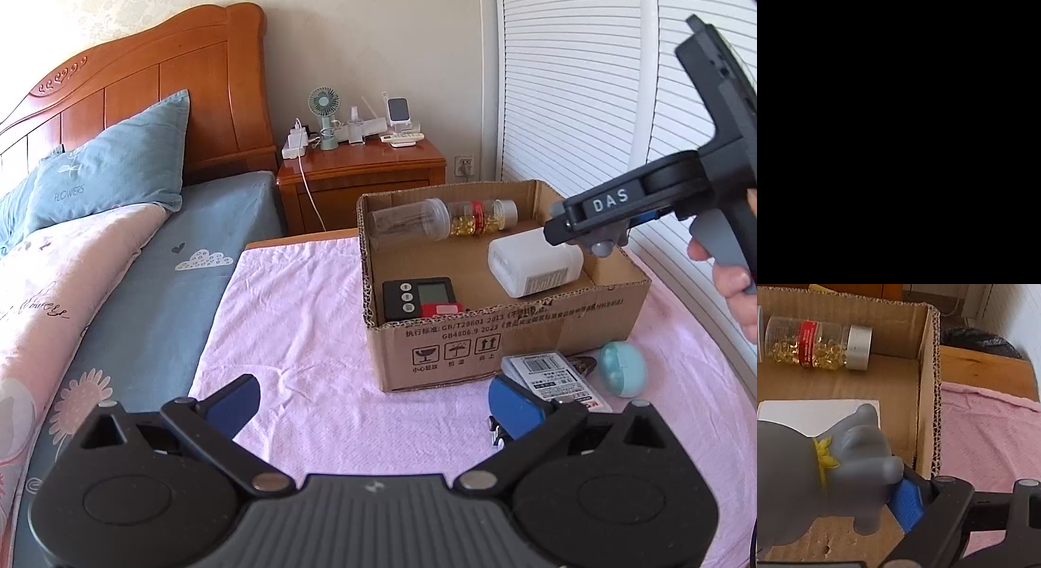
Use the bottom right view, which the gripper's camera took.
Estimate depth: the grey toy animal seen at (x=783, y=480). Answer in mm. 106
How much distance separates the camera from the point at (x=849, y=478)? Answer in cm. 11.3
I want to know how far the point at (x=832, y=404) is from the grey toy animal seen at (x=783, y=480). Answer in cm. 15.1
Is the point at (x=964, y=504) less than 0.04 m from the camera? no
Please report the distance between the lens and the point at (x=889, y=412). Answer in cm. 32.5
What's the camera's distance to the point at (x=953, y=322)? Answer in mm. 1379
